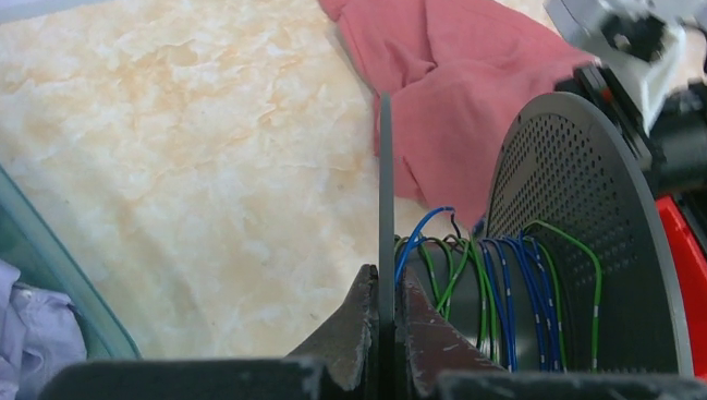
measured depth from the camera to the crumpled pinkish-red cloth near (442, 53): 19 inches
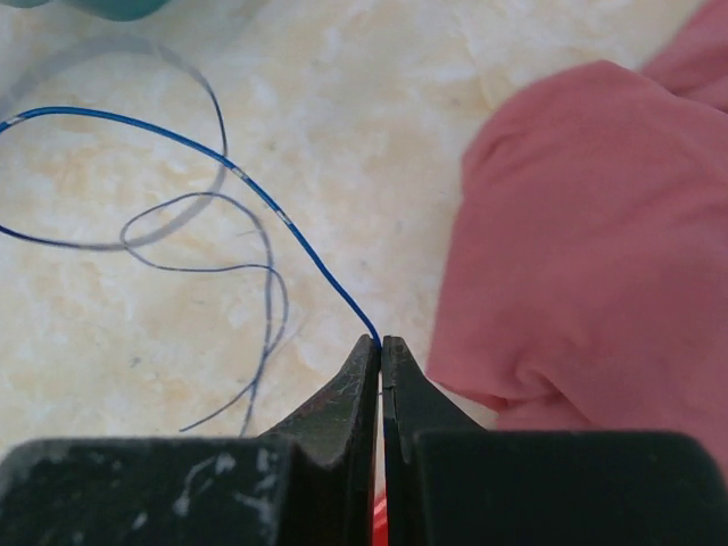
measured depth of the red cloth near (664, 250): 8 inches
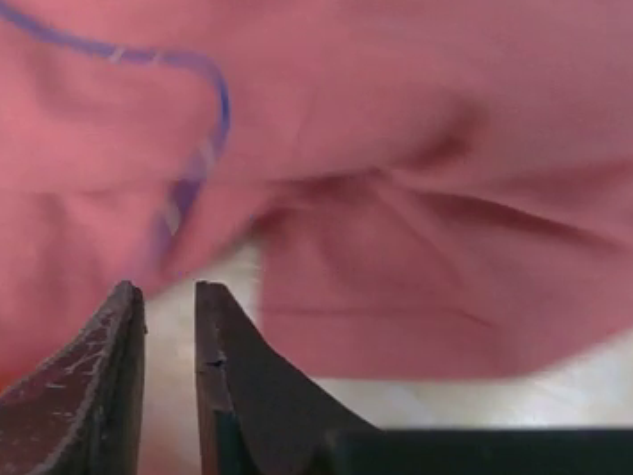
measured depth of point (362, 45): 7 inches
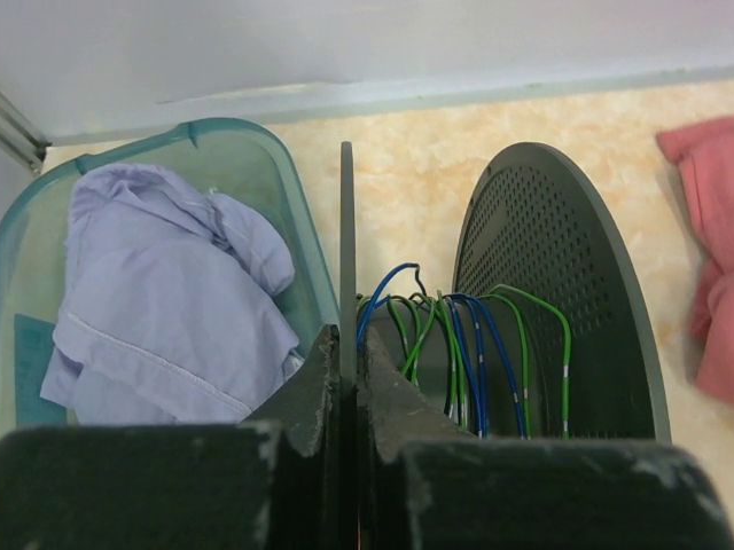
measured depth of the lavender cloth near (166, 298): 13 inches
